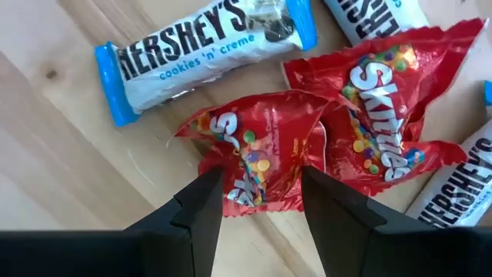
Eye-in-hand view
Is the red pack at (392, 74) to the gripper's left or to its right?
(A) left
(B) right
B
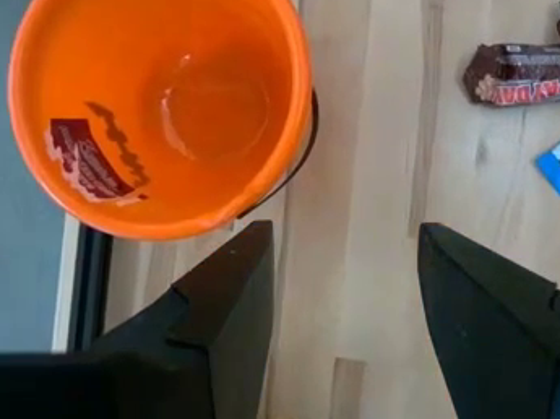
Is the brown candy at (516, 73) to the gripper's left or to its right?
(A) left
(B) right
B
